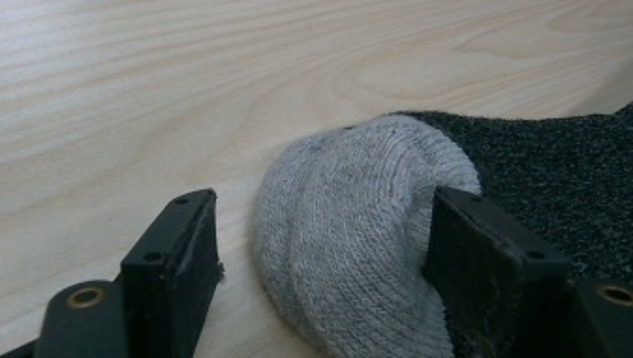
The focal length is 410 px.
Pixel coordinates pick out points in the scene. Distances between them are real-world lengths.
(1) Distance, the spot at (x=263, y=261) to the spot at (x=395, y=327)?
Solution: They're about 1.5 in apart.
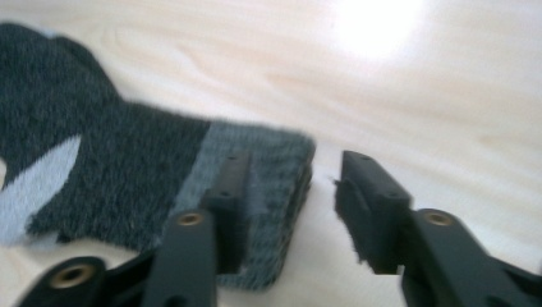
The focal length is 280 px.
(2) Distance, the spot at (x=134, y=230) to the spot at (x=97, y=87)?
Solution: They're about 4.6 in apart.
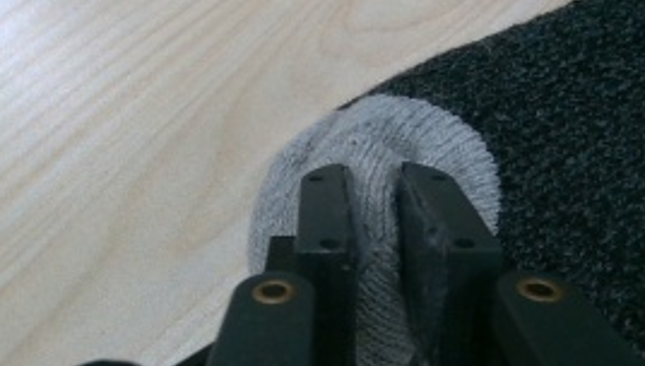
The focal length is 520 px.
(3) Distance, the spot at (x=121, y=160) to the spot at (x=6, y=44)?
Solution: They're about 2.6 in apart.
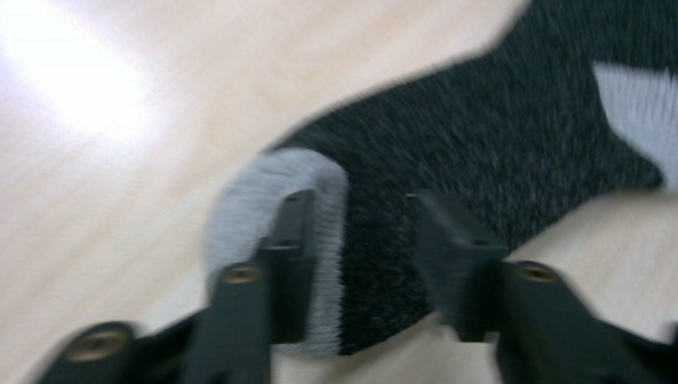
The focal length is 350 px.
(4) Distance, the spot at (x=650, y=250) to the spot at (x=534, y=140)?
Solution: They're about 2.2 in apart.
